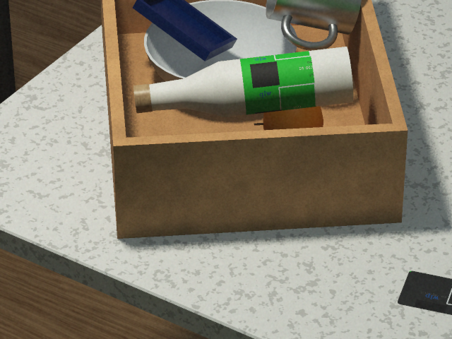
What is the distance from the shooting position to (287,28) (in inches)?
86.30

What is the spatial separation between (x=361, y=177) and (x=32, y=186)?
1.187 ft

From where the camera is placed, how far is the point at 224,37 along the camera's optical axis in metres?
2.30

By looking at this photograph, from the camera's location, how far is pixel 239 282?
6.609 feet

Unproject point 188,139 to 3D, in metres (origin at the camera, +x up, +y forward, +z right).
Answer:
(0.030, 2.007, -0.038)

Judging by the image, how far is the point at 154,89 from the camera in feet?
6.92

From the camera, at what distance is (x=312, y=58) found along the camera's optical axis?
2.10 meters

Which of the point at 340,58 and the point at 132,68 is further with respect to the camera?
the point at 132,68

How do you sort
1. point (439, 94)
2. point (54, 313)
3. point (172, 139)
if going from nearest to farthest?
point (172, 139)
point (439, 94)
point (54, 313)

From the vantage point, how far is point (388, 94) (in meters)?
2.07

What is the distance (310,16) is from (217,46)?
11.9 centimetres

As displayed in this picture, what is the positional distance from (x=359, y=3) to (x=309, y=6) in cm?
5.6

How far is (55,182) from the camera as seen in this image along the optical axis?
2.15m

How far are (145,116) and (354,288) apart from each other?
370 mm

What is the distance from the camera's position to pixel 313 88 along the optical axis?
209.4 centimetres

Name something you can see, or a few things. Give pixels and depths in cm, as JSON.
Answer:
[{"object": "mug", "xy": [314, 17], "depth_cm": 220.3}]

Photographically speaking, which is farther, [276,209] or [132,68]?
[132,68]

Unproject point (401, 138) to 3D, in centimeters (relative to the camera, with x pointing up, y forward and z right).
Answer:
(3.2, 202.5, 17.9)
